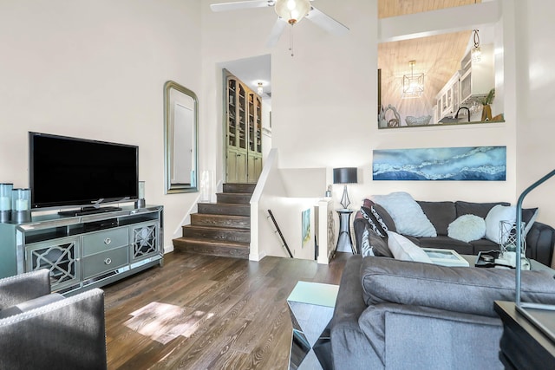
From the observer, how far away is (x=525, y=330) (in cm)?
68

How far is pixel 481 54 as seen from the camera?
434 centimetres

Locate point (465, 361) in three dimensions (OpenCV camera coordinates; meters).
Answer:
(0.62, 0.58, 0.88)

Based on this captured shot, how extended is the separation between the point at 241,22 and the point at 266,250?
13.5ft

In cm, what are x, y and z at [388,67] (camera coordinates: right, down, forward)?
(266, -284, 644)

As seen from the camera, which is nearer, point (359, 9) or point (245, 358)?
point (245, 358)

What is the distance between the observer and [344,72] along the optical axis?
4.51m

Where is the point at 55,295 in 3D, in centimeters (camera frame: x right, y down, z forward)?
(-126, 62, 151)

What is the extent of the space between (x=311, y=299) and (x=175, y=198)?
3.59 metres

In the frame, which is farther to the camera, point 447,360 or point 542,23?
point 542,23

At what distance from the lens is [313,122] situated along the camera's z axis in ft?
15.5

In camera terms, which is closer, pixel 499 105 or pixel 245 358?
pixel 245 358

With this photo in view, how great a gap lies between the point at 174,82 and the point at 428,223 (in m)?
4.26

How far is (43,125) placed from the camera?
261 centimetres

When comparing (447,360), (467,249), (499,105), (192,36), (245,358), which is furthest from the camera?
(192,36)

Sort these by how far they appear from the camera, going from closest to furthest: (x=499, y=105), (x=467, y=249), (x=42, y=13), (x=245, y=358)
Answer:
(x=245, y=358) → (x=42, y=13) → (x=467, y=249) → (x=499, y=105)

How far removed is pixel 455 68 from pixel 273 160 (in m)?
5.21

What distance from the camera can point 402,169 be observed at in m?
4.25

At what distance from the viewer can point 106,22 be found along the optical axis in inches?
127

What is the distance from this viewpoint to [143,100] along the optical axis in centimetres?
373

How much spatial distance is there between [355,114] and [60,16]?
3980 mm

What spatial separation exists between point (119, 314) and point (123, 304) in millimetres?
199

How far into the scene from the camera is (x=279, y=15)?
8.94ft
